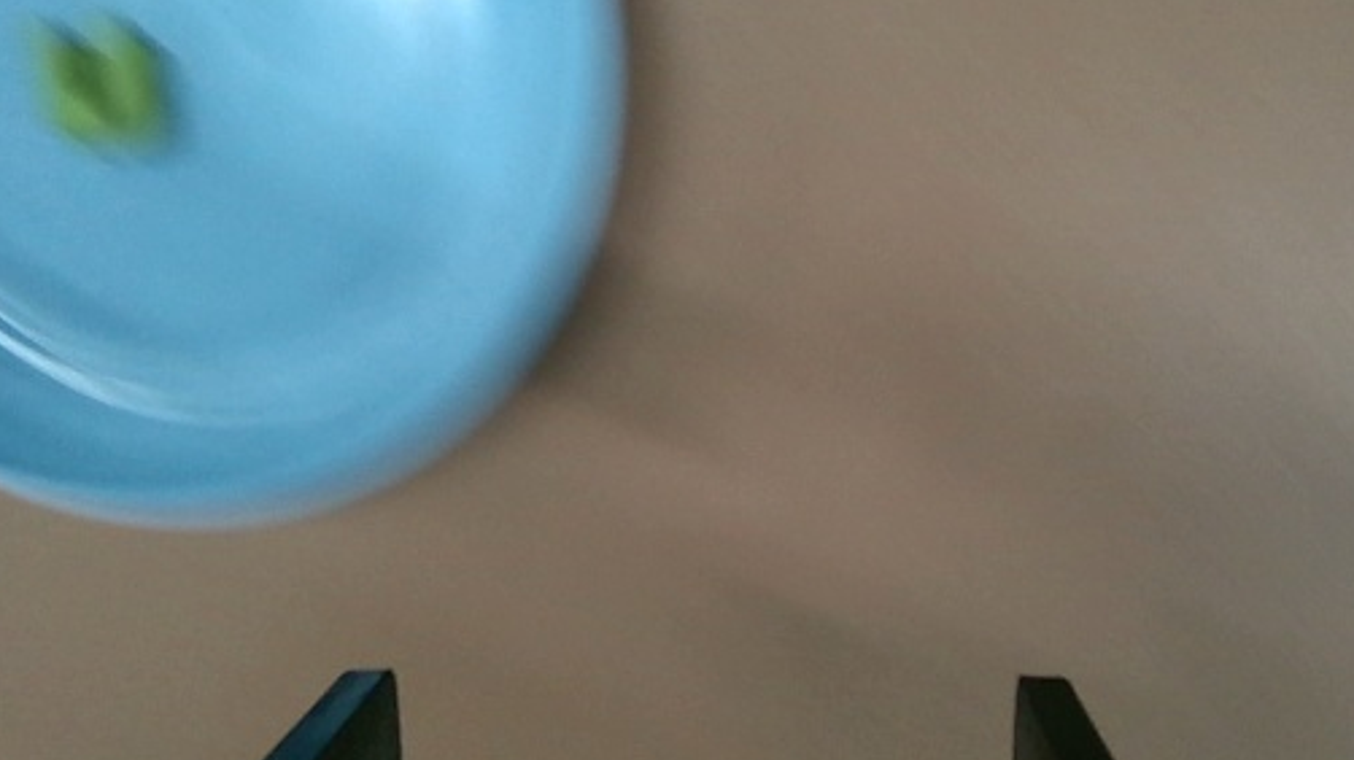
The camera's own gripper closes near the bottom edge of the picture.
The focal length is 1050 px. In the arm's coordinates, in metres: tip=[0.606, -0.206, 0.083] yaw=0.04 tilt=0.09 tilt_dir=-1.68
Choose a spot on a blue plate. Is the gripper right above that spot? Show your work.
Blue plate: pixel (233, 316)
Going straight down, the gripper lands at: (734, 533)
Offset right in the picture ≈ -0.111 m
Offset up in the picture ≈ 0.056 m
Picture right, in the arm's axes = (cos(yaw), sin(yaw)) = (cos(0.04), sin(0.04)) = (0.999, 0.040)
Picture up, in the arm's axes = (-sin(yaw), cos(yaw)) = (-0.040, 0.999)
Move = offset right × picture right + offset up × picture up = -0.111 × (0.999, 0.040) + 0.056 × (-0.040, 0.999) = (-0.113, 0.052) m
Target = tip + move = (0.606, -0.206) + (-0.113, 0.052) = (0.493, -0.154) m
Distance to move = √((-0.113)² + 0.052²) = 0.124 m
Lined up (within 0.02 m)? 0.124 ≥ 0.02, so no
